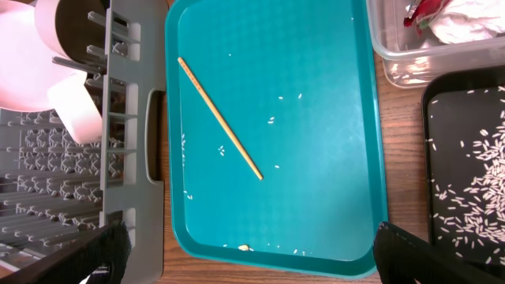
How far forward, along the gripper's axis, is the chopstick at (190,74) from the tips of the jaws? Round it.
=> 14 in
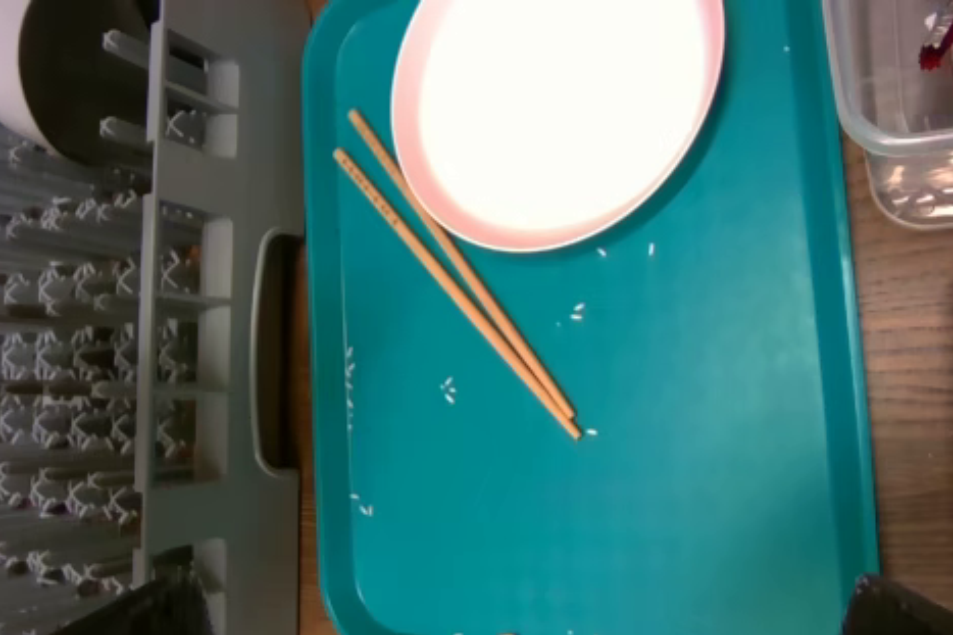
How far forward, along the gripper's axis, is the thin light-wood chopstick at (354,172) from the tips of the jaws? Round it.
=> 14 in
